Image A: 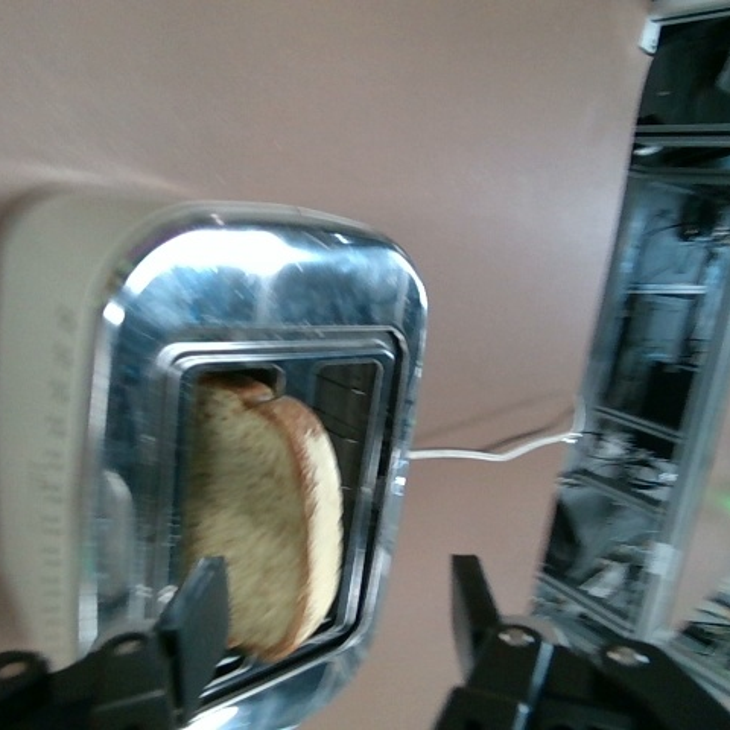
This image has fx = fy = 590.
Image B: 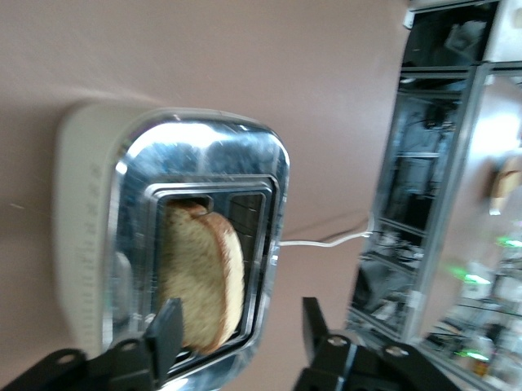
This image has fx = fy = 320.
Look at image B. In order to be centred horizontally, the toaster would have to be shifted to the right.
